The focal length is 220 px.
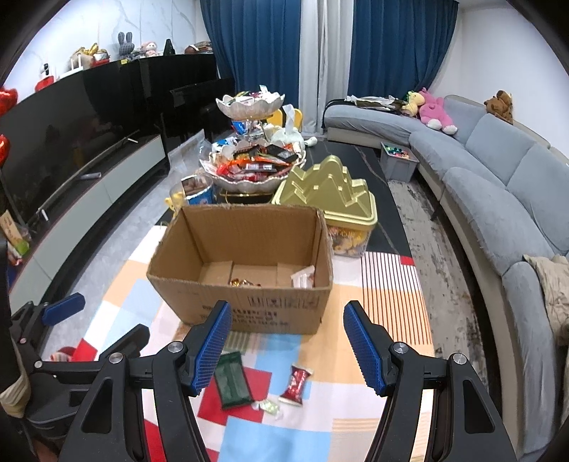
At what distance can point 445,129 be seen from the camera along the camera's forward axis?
4.780 ft

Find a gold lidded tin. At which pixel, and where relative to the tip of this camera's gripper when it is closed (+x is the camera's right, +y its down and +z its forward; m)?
(331, 194), offset (0.078, -0.129, 0.259)

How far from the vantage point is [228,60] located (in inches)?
72.94

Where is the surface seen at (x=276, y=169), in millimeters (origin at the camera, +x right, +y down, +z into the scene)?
(-28, -181, 508)

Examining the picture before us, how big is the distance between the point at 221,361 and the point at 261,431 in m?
0.13

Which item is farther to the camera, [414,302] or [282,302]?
[414,302]

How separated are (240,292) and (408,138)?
1.90 meters

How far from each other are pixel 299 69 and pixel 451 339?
8.780 feet

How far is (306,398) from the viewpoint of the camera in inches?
10.48

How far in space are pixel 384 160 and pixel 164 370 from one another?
1828 millimetres

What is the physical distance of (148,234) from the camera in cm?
51.7

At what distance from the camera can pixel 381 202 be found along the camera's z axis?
0.62m

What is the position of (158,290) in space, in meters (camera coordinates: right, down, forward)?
(-0.177, 0.063, 0.258)

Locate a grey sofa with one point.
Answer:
(498,185)

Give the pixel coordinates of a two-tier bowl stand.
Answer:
(251, 178)

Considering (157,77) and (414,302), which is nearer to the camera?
(414,302)

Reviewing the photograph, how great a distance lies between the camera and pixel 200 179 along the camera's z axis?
44.9 centimetres

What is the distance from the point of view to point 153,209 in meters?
1.30

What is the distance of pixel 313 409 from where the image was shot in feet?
0.83

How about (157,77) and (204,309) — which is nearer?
(204,309)

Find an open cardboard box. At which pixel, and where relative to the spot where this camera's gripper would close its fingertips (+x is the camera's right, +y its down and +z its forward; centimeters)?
(245, 316), offset (-5.9, 6.4, 16.0)
